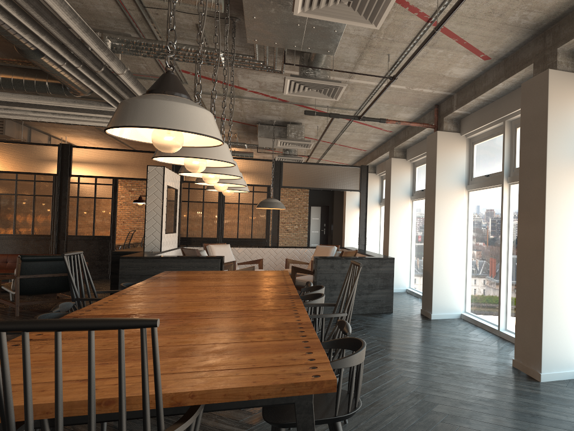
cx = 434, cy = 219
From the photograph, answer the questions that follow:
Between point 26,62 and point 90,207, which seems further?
point 90,207

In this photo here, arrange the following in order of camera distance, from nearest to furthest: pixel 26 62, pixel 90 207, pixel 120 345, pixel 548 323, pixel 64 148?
1. pixel 120 345
2. pixel 548 323
3. pixel 26 62
4. pixel 64 148
5. pixel 90 207

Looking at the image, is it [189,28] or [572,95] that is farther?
[189,28]

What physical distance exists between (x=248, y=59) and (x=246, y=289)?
95.5 inches

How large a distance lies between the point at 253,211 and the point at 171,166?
2.08 metres

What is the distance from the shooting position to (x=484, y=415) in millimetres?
3204

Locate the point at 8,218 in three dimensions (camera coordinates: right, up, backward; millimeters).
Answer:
(-8840, 45, -9659)

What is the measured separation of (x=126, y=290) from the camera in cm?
322

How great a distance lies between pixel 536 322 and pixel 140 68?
5.39 meters

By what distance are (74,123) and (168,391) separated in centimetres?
767

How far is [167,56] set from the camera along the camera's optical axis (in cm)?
162

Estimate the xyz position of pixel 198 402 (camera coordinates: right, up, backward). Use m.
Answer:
(-0.67, -0.51, -1.32)

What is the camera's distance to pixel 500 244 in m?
5.68

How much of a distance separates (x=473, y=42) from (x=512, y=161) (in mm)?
1592

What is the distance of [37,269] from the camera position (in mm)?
6275

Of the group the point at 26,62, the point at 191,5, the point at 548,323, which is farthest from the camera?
the point at 26,62

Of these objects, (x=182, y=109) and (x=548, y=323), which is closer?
(x=182, y=109)

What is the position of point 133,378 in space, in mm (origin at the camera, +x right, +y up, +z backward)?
(-909, -478, -1410)

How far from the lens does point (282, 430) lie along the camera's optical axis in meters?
1.91

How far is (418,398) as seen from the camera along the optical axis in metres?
3.49

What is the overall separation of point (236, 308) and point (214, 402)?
1382mm

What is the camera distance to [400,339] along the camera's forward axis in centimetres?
534

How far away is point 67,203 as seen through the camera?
29.9ft
